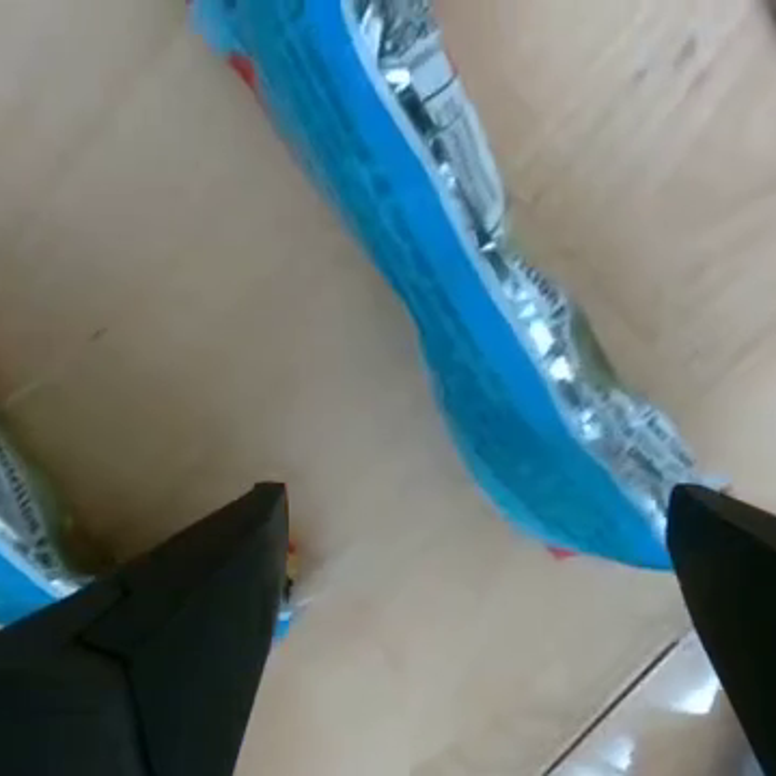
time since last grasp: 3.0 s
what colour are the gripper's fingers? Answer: the gripper's fingers are black.
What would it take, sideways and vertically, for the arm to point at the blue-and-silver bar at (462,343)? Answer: Left: 0.003 meters, up: 0.026 meters
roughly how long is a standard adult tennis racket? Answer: about 27 inches (69 cm)
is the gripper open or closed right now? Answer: it's open
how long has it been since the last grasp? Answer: 3.0 seconds
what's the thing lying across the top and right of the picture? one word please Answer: packet
